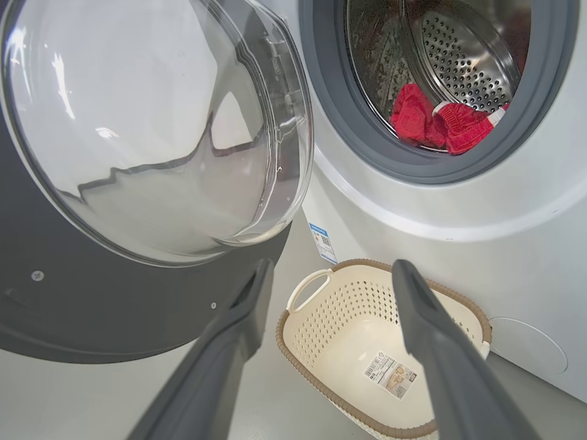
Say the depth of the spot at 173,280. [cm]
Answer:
29.6 cm
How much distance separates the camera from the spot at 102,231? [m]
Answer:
0.238 m
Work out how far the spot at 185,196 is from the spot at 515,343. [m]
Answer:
0.459 m
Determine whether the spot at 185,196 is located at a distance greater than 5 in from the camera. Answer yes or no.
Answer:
yes
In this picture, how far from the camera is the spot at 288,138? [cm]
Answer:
33.8 cm
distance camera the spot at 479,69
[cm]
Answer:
53.0 cm
